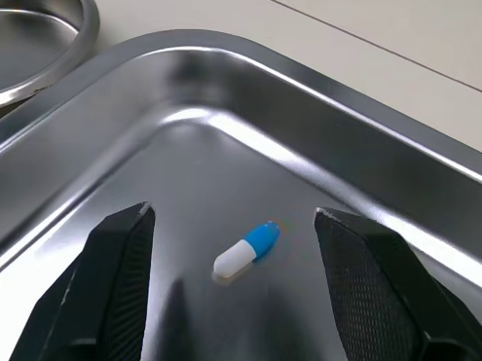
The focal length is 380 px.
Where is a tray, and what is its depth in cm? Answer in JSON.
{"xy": [202, 125], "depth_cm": 15.7}
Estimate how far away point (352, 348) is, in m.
0.083
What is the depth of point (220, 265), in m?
0.125
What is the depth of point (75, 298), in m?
0.062
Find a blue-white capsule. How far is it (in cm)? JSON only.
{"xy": [260, 239], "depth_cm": 12.7}
